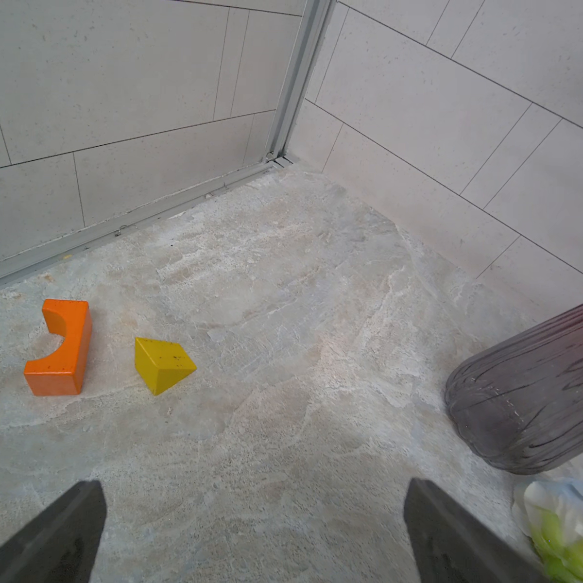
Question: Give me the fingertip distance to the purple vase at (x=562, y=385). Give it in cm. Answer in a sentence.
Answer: The Euclidean distance from the gripper fingertips to the purple vase at (x=562, y=385) is 28 cm.

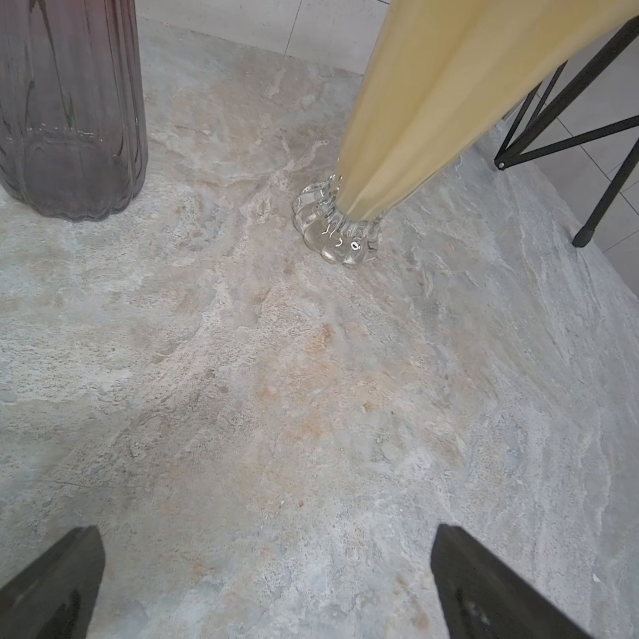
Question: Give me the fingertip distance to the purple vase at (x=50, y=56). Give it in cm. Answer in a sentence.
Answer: The Euclidean distance from the gripper fingertips to the purple vase at (x=50, y=56) is 23 cm.

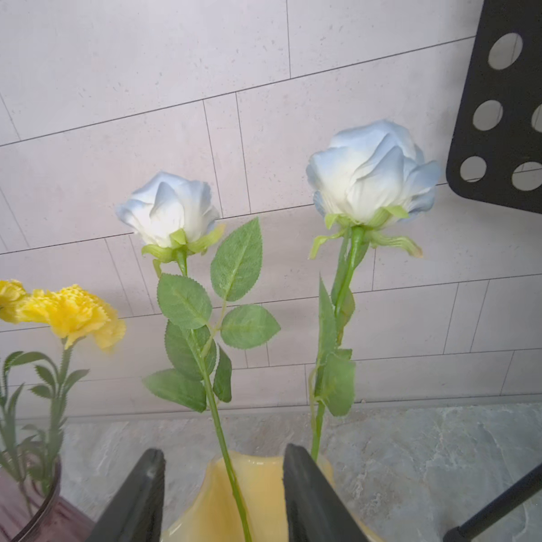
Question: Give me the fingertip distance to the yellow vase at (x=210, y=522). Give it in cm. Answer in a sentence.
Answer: The Euclidean distance from the gripper fingertips to the yellow vase at (x=210, y=522) is 17 cm.

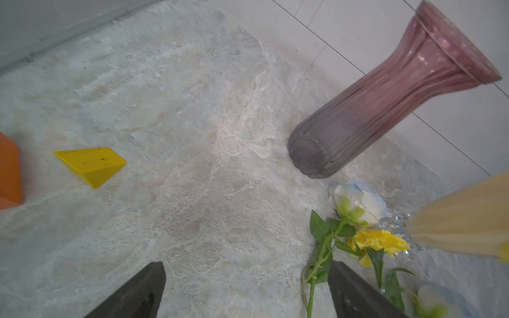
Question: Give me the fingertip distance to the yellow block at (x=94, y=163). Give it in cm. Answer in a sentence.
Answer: The Euclidean distance from the gripper fingertips to the yellow block at (x=94, y=163) is 18 cm.

